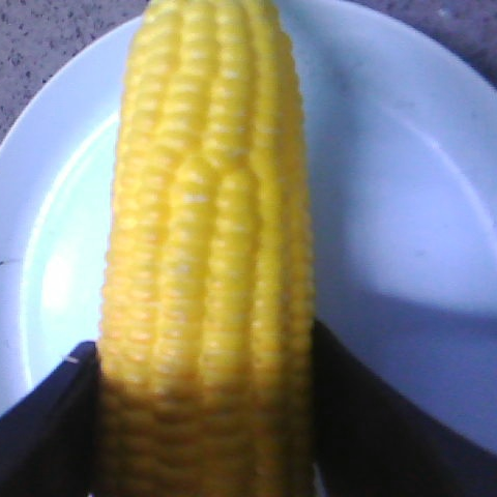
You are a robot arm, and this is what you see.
With the gripper as reference, the plate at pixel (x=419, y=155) sits to the right.
In the wrist camera image, the vertical offset of the corn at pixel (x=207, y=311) from the gripper's pointing line is 3 cm up.
The corn has a depth from the camera of 9 cm.
